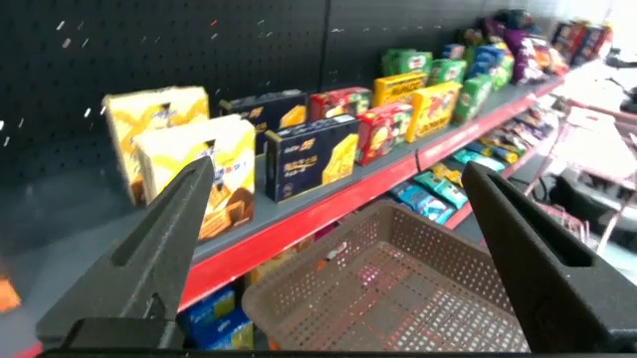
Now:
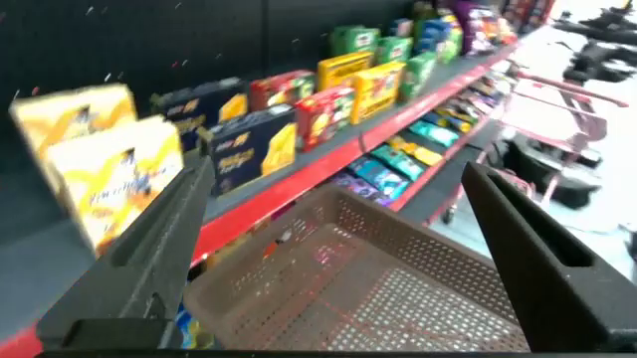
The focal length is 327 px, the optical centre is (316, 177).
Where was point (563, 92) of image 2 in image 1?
[620, 126]
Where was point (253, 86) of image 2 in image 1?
[313, 98]
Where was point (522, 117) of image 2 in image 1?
[574, 150]
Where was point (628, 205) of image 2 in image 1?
out of view
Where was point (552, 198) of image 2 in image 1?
[610, 240]
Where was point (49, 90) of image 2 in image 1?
[133, 90]
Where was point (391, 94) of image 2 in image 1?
[447, 115]
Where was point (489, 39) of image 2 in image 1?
[541, 67]
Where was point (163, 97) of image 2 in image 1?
[231, 103]
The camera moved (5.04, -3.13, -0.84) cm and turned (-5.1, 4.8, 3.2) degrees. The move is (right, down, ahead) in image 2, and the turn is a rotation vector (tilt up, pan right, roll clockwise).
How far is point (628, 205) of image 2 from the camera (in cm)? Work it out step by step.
Match in image 1: out of view, so can't triangulate
Depth ~ 202.5 cm
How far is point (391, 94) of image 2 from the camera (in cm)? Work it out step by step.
Match in image 1: (447, 115)
Lens distortion: small
Corrected for the turn = (447, 115) rotated by (5.1, -4.8, -3.2) degrees = (414, 80)
Parallax in x = 414 - 391 = 23 px
Pixels from centre = 414 - 316 = 98 px
Depth = (focal length * move right - pixels from centre * move ahead) / parallax = (327 * 5.04 - 98 * (-0.84)) / 23 = (1648.08 - (-82.32)) / 23 = 1730.4 / 23 = 75.2 cm
